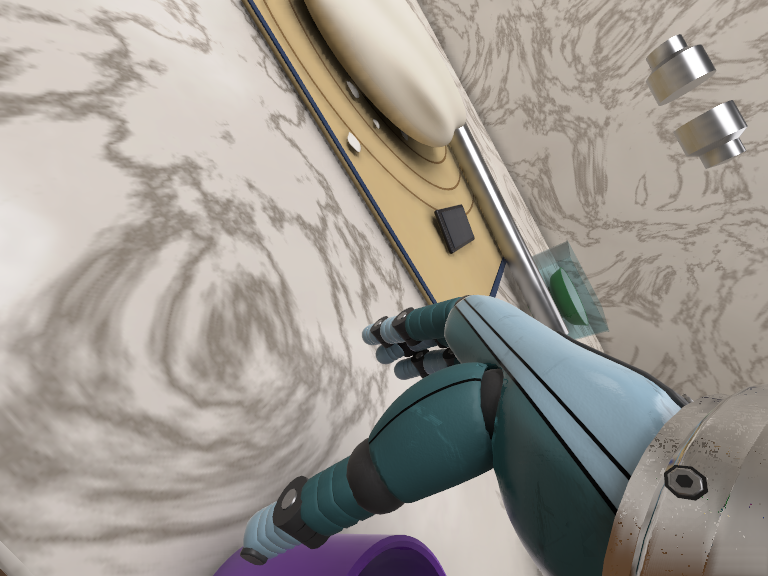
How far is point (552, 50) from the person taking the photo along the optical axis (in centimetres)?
124.5

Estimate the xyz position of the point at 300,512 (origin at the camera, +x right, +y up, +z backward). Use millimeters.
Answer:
(-23, -63, -92)

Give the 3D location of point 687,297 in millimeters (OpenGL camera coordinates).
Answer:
(1275, -40, -1386)

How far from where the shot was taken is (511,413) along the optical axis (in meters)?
0.066

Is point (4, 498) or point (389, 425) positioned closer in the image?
point (389, 425)

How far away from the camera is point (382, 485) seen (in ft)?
0.271

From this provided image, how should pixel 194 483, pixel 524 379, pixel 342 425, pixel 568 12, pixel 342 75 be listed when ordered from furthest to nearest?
1. pixel 568 12
2. pixel 342 75
3. pixel 342 425
4. pixel 194 483
5. pixel 524 379

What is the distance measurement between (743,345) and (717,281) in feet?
1.029

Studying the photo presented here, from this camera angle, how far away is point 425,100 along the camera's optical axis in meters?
0.482

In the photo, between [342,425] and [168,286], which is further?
[342,425]

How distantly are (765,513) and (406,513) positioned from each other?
0.972ft

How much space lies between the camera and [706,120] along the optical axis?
54.3 cm

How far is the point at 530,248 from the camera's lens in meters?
1.167

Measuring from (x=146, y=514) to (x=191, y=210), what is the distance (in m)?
0.180

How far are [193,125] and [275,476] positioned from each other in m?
0.266

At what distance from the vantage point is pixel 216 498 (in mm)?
179

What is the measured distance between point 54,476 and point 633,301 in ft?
6.014

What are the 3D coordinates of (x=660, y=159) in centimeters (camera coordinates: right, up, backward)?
(104.3, 48.5, -124.4)

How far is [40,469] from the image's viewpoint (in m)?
0.136

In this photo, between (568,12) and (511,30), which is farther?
(511,30)

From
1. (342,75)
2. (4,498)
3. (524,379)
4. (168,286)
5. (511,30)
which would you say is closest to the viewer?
(524,379)

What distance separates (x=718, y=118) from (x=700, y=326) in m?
1.269

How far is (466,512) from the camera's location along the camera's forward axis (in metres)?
0.336
